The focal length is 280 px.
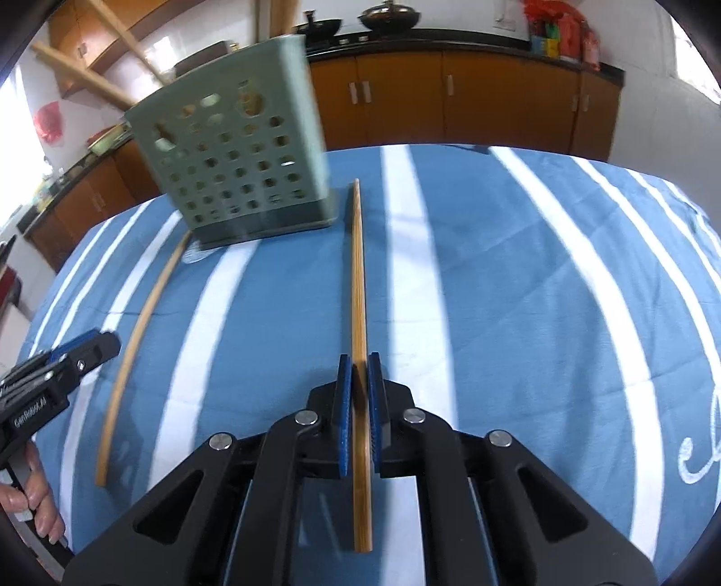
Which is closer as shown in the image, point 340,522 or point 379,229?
point 340,522

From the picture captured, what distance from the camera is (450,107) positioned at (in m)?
1.033

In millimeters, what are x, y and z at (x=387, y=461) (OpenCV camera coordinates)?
(7, 46, 65)

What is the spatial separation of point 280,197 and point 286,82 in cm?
8.4

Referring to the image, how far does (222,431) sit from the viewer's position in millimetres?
116

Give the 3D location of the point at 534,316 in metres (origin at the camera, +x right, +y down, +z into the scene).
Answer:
(0.096, 0.013, 0.132)

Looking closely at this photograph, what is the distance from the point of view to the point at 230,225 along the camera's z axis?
200mm

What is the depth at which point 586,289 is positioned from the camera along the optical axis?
5.31 inches

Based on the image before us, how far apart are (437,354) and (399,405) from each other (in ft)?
0.160

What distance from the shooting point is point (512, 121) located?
104.1 cm

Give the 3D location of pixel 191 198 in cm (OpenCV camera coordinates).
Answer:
(-13.0, -7.3, 17.7)

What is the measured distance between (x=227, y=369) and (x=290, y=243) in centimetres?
10.2

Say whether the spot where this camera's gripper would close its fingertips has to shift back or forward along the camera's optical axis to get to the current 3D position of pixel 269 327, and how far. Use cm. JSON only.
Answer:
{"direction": "forward", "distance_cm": 2.3}

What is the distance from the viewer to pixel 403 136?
1.170 metres

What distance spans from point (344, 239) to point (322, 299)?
0.173ft

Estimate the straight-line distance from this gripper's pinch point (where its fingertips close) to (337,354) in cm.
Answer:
1.6

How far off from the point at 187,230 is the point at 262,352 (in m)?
0.189

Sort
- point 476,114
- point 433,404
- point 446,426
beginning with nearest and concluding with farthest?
point 446,426
point 433,404
point 476,114

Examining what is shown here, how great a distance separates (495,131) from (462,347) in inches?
56.16

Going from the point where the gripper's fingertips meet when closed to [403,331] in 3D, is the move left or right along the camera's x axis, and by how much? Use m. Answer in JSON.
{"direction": "right", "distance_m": 0.021}

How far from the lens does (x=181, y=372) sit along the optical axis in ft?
0.458

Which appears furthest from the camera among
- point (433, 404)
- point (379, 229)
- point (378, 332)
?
point (379, 229)

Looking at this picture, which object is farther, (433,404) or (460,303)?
(460,303)

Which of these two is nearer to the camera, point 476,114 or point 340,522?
point 340,522

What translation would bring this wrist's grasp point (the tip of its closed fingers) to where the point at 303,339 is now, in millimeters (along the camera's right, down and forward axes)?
(-32, -12, 16)

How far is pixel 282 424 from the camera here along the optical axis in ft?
0.242

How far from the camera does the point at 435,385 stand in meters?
0.119
